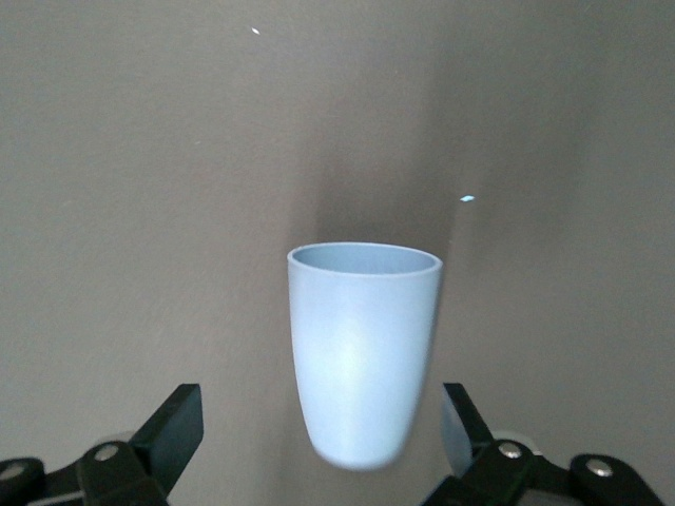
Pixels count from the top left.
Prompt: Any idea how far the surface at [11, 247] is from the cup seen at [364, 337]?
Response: 21.7 cm

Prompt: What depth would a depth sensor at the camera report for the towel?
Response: I'd need a view that shows the towel, and this one doesn't.

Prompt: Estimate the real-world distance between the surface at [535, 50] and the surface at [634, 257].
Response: 14.6 cm

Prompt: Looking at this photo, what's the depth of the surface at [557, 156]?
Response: 25.2 cm

